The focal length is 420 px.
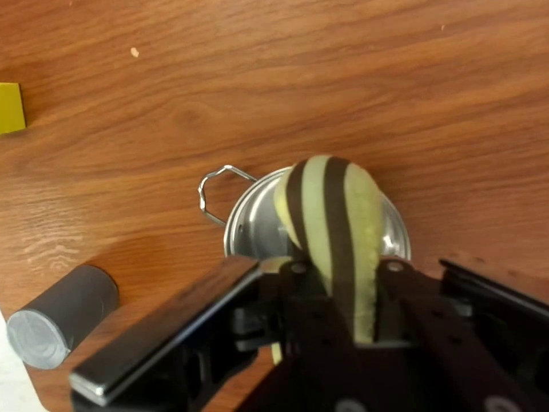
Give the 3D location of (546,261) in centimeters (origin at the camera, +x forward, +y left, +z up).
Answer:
(24.4, -15.2, -3.1)

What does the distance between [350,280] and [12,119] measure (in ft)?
0.819

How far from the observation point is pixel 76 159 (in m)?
0.279

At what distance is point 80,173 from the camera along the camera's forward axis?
28.1 centimetres

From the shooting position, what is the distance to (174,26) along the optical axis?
0.242 meters

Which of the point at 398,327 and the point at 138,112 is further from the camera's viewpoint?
the point at 138,112

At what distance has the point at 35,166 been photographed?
28.7 cm

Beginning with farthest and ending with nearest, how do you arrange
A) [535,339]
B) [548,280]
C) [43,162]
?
[43,162] → [548,280] → [535,339]

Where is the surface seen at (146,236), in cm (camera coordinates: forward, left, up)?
(28.7, 8.9, -2.1)

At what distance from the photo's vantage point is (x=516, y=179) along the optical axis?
234 mm

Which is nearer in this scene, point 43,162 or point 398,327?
point 398,327

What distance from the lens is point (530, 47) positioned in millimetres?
214

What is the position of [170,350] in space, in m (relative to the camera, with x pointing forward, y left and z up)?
(0.091, 0.023, -0.032)

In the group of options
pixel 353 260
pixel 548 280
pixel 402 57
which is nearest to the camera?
pixel 353 260

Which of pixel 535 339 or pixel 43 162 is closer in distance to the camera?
pixel 535 339

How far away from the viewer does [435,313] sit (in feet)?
0.331

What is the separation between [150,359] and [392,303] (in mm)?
61

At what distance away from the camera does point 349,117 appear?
0.240 metres

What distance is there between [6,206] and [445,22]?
312 millimetres

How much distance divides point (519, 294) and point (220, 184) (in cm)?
18.6

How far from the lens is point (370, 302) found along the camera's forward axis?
126mm

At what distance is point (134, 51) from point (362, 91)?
0.450 ft

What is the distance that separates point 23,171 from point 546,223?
33.3 cm
